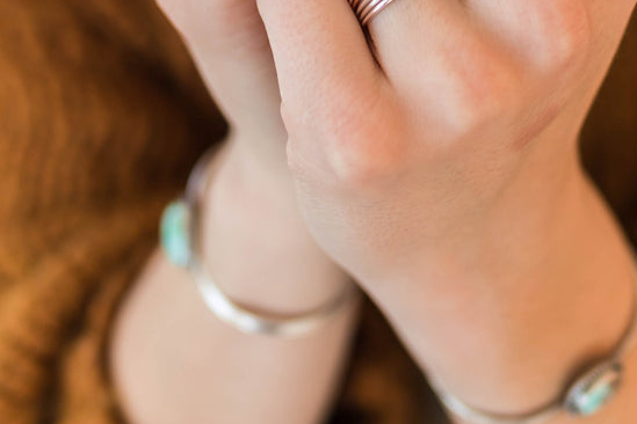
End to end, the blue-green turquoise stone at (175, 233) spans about 1.5cm.
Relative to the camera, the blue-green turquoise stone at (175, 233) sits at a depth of 25.3cm.
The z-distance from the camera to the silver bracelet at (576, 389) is 22.2cm.
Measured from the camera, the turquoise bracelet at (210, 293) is 24.8cm away.
